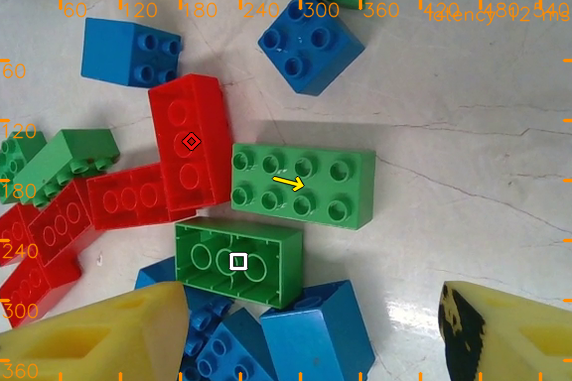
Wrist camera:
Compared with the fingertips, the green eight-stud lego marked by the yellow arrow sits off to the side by 0.3 centimeters to the left.
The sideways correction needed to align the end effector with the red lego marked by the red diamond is 5.7 centimeters to the left.
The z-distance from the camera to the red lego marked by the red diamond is 18.9 centimeters.
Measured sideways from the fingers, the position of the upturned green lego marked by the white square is 3.4 centimeters to the left.
